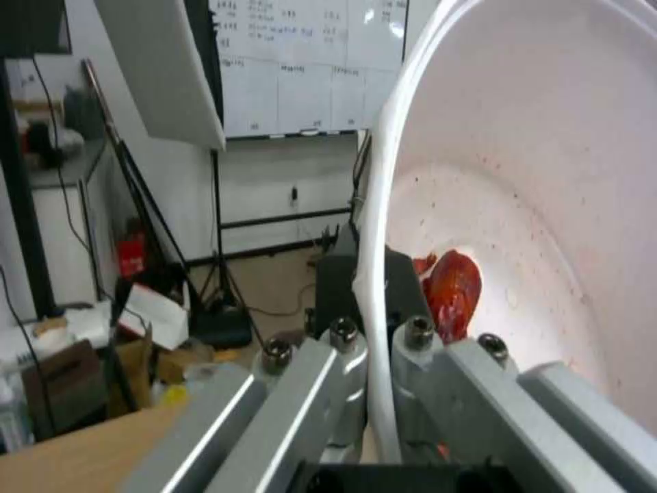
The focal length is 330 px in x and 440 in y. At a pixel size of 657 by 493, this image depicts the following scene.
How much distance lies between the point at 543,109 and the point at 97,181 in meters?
2.04

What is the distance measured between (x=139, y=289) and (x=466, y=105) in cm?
184.0

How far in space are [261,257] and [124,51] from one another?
1873mm

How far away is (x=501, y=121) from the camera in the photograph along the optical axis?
0.21m

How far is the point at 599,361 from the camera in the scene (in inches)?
8.36

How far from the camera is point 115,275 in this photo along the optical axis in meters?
2.05

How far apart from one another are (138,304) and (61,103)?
118.3 cm

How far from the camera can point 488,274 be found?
223mm

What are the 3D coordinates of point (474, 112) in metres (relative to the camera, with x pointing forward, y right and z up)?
(0.205, 0.090, 0.063)

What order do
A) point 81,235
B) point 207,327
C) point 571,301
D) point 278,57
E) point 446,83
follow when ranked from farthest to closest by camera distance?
point 278,57 → point 207,327 → point 81,235 → point 571,301 → point 446,83

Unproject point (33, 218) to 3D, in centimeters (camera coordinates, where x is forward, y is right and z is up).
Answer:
(98.7, -89.5, 6.7)

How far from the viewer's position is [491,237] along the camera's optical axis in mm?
227

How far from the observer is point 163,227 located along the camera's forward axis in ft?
8.44

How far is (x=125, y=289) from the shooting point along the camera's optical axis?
2043mm

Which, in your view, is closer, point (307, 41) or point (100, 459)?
point (100, 459)

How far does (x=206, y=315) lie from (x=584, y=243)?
211.5cm

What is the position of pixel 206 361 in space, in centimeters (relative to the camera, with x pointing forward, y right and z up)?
(176.2, -65.4, -45.1)

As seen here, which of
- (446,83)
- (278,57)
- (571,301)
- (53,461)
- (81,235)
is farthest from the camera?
(278,57)

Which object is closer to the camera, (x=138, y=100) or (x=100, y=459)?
(x=100, y=459)

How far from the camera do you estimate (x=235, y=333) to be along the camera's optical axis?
2032 mm

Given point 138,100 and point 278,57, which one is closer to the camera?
point 138,100

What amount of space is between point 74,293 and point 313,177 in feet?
6.59

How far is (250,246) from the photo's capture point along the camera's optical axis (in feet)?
9.87
